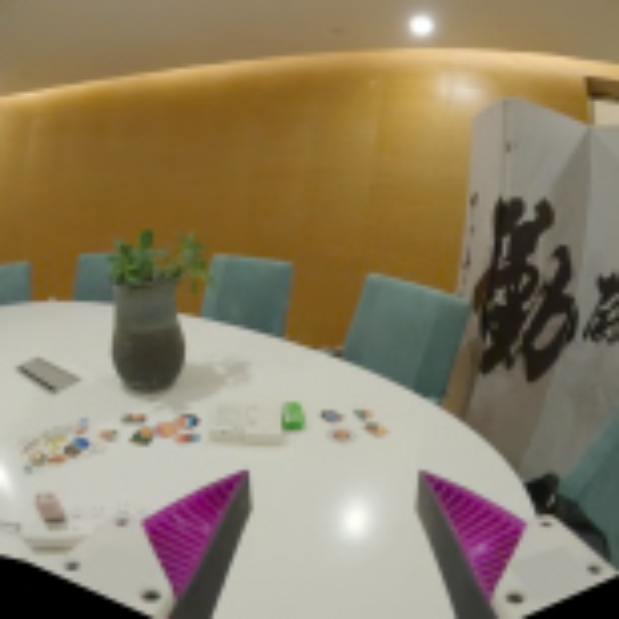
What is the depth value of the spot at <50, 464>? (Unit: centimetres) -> 48.4 centimetres
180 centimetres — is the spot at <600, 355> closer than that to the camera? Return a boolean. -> true
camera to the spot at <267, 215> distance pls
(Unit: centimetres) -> 288.9 centimetres
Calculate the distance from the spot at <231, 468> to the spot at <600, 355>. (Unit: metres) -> 1.383 metres
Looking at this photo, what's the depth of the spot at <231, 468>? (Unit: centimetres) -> 58.4 centimetres
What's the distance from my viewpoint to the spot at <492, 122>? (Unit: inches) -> 47.1 inches
